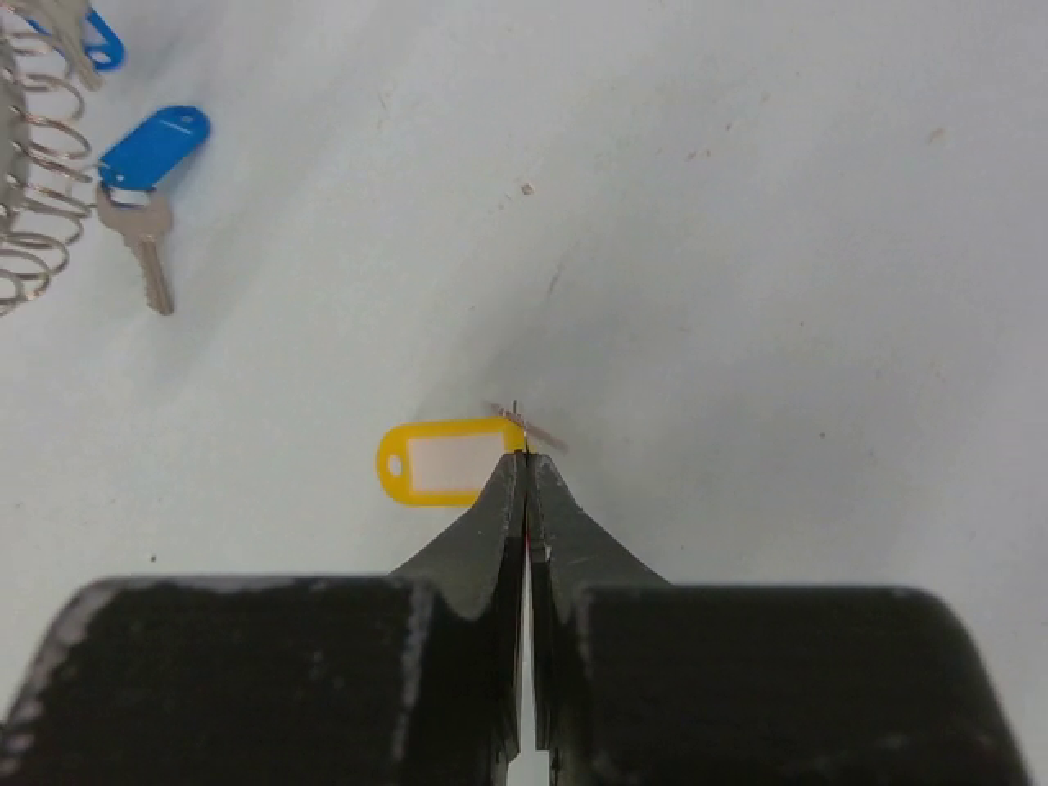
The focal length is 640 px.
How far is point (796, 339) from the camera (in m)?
0.198
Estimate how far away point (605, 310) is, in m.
0.210
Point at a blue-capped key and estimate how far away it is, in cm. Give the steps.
Position in the image: (166, 140)
Opposite edges: (110, 187), (200, 111)
Size in the image = √((200 - 110)² + (187 - 111)²) = 118 px
Actual size ≈ 4.5 cm
Depth = focal length · actual size / size in the image = 640 · 4.5 / 118 = 24.4 cm
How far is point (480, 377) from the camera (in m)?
0.211
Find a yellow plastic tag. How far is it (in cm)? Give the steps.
Position in the image: (438, 462)
Opposite edges: (448, 420), (454, 505)
Size in the image = √((454 - 448)² + (505 - 420)²) = 85 px
Actual size ≈ 2.2 cm
Depth = focal length · actual size / size in the image = 640 · 2.2 / 85 = 16.6 cm
